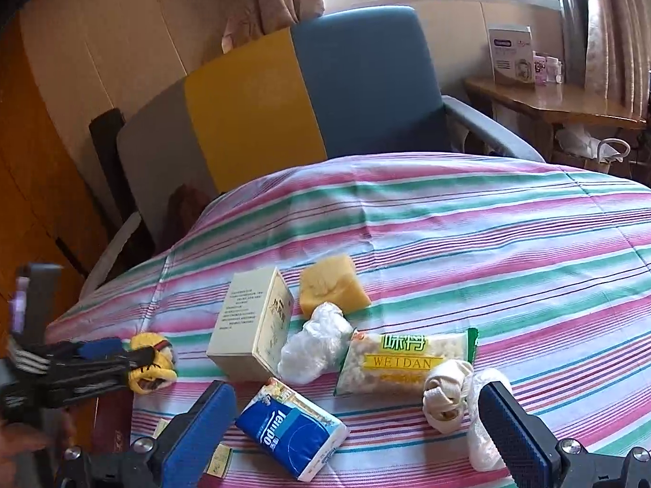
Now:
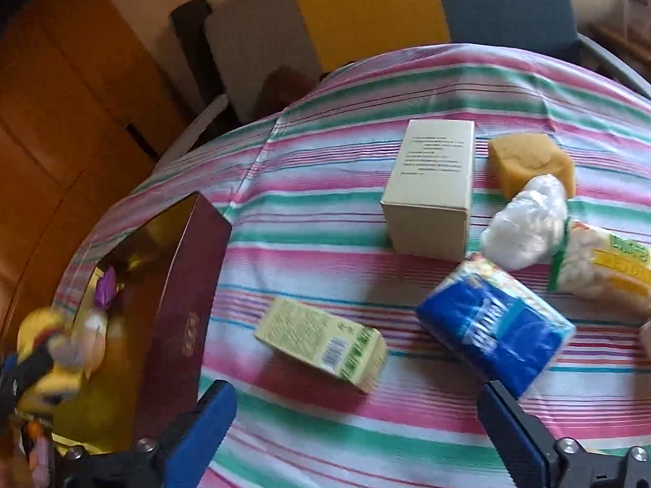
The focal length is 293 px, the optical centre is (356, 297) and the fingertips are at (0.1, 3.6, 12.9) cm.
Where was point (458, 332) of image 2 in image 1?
[257, 436]
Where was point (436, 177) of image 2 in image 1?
[238, 329]
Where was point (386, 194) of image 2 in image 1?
[209, 347]
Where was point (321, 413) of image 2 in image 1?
out of view
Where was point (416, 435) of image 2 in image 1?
out of view
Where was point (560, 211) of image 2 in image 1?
[335, 332]
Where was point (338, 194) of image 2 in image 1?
[202, 334]
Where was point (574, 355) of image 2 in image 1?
[360, 438]
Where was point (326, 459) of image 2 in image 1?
out of view
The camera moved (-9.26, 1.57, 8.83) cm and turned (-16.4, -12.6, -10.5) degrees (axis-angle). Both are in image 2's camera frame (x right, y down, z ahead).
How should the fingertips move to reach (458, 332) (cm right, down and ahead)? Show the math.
In image 1: (257, 436)
Lens distortion: too large to triangulate
Depth by eye ≈ 14.0 cm
Right of the camera ≈ 5.1 cm
Down from the camera ≈ 1.7 cm
Offset = (right, down, depth) - fingertips = (5.1, 1.7, 14.0) - (0.1, 3.6, 12.9) = (5.0, -1.9, 1.1) cm
Is that point where the fingertips would close? no
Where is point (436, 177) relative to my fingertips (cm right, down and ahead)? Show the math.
In image 1: (238, 329)
Lens distortion: too large to triangulate
Depth by eye ≈ 16.1 cm
Right of the camera ≈ 4.8 cm
Down from the camera ≈ -7.2 cm
Offset = (right, down, depth) - fingertips = (4.8, -7.2, 16.1) - (0.1, 3.6, 12.9) = (4.7, -10.8, 3.2) cm
Is that point where the fingertips would close? no
